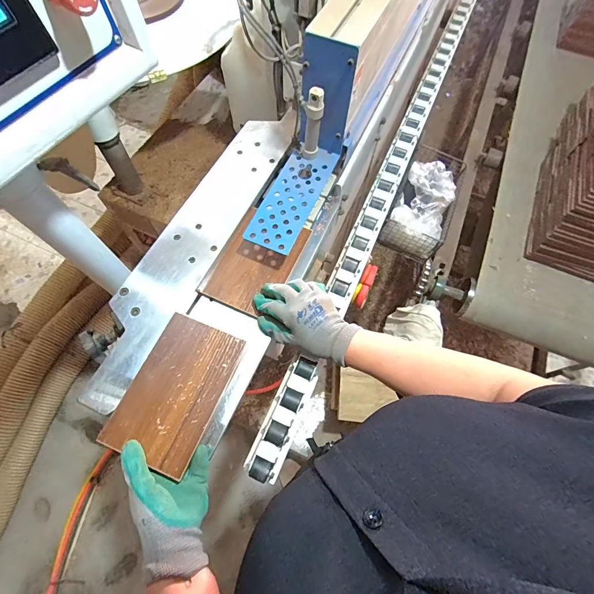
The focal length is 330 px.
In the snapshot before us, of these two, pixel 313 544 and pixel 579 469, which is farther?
pixel 313 544

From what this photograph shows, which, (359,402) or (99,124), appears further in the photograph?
(359,402)

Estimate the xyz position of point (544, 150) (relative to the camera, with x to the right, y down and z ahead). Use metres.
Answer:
(0.744, -0.440, 0.985)

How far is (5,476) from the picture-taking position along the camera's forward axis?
4.093ft

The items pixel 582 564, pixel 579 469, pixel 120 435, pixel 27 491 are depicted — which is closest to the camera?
pixel 582 564

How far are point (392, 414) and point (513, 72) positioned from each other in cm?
133.3

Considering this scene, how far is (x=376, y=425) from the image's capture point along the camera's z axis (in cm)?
27.2

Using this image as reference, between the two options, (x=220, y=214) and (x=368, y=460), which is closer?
(x=368, y=460)

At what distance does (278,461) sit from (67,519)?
4.309ft

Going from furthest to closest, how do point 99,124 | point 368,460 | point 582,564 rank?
point 99,124 → point 368,460 → point 582,564

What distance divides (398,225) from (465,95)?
1623 millimetres

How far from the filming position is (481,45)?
189.1 cm

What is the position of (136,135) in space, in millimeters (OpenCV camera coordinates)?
(-950, -953, 1937)

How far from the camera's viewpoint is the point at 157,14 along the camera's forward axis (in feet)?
2.844

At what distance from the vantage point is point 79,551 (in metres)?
1.192

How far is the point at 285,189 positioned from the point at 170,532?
19.17 inches

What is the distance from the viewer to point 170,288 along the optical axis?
513mm

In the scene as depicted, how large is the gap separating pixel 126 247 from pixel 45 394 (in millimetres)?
686

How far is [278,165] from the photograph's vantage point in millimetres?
616

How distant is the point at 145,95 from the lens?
184.1 centimetres

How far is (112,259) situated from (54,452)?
1217mm

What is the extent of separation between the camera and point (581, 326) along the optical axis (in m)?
0.804

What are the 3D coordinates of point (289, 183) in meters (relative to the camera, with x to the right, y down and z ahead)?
(-0.012, -0.191, 0.550)
